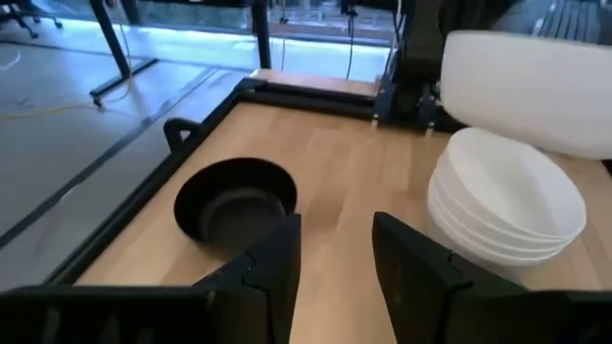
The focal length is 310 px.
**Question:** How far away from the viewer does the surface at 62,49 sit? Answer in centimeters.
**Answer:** 326 cm

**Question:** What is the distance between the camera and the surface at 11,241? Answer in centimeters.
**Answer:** 146 cm

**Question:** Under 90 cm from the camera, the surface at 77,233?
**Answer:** No

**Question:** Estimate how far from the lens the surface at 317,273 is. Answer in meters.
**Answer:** 0.38 m

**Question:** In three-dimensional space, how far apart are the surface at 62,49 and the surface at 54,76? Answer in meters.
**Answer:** 0.74 m

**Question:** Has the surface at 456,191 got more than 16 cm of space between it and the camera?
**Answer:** Yes

